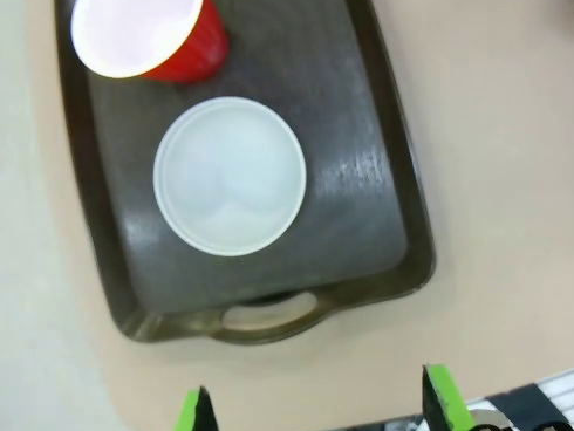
Out of the point at <173, 169> and the point at <172, 54>, which is closer in? -> The point at <172, 54>.
Out of the point at <25, 321> and the point at <348, 258>, which is closer in? -> The point at <348, 258>.
Distance of the cup at pixel <149, 13> from the lens? -> About 311 mm.
depth of the point at <517, 166> -> About 316 mm.
How far does the camera sit from the point at <571, 219>? -> About 310 mm.
